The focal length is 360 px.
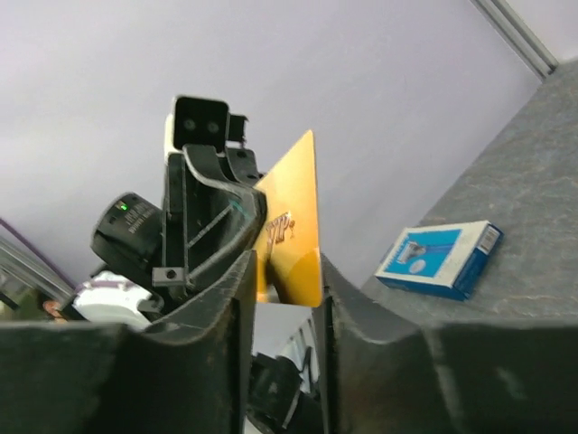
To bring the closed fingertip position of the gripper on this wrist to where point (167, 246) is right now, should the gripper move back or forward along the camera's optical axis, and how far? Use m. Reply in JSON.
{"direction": "forward", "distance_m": 0.077}

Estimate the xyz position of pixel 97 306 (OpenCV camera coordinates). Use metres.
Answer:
(-0.238, 0.109, 0.439)

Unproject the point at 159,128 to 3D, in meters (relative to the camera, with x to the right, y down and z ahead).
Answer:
(-0.252, -0.176, 0.693)

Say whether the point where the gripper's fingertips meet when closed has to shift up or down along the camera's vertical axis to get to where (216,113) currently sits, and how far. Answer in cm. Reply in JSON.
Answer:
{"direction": "up", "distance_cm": 9.9}

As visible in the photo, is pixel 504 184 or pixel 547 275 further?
pixel 504 184

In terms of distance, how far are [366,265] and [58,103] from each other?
2.291 ft

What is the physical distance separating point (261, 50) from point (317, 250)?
0.68 meters

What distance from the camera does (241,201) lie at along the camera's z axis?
165mm

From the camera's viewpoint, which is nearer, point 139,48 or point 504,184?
point 504,184

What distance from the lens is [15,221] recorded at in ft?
2.27

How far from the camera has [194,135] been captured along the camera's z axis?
273 mm

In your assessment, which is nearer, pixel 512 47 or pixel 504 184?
pixel 504 184

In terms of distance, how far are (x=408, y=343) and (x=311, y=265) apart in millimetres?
66

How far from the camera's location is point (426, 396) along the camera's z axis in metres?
0.04

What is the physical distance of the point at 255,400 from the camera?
17.61 inches

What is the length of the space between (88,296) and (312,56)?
574mm

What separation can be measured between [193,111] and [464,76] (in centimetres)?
67.4

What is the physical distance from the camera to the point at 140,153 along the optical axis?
69.7cm

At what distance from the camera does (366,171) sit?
747 millimetres

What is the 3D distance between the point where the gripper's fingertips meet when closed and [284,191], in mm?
33

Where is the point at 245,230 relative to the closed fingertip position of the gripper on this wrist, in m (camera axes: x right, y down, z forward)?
(-0.017, -0.012, 0.009)

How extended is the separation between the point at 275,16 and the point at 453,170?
0.48 meters

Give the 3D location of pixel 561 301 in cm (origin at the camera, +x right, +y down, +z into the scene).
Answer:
(28.1, 8.5, 36.0)

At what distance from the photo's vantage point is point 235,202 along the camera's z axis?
0.17m

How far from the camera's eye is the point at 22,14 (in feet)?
2.08

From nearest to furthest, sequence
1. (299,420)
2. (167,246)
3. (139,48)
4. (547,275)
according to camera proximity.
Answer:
(167,246) → (547,275) → (299,420) → (139,48)

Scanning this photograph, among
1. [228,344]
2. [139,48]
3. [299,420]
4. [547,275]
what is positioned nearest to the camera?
[228,344]
